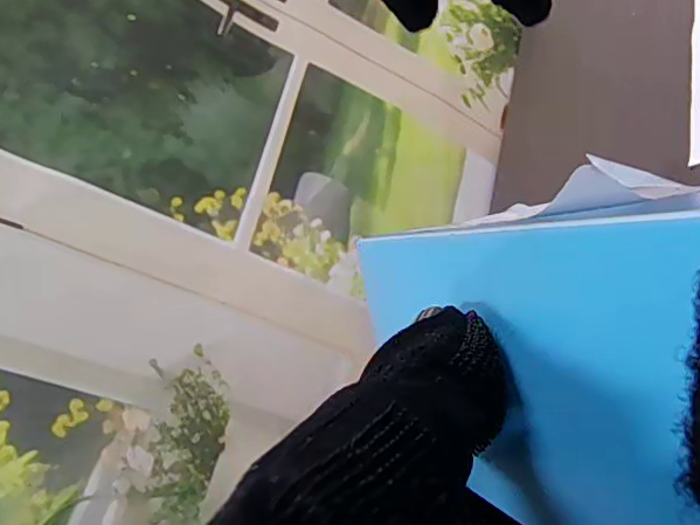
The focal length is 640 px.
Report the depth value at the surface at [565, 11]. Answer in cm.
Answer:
55.1 centimetres
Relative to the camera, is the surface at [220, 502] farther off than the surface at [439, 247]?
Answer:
Yes
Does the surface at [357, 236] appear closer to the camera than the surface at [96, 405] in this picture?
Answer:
No
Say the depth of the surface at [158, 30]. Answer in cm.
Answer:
53.7 centimetres
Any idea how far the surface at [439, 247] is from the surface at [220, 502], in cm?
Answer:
36.3 centimetres
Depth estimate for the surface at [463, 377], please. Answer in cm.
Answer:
9.4 centimetres
